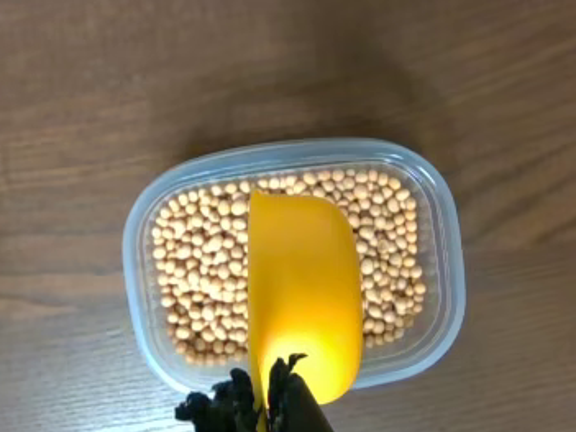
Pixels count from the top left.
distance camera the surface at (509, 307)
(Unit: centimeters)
around 33.8 centimetres
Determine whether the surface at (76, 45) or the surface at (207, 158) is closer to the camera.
the surface at (207, 158)
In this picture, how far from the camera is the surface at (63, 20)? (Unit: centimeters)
around 31.3 centimetres
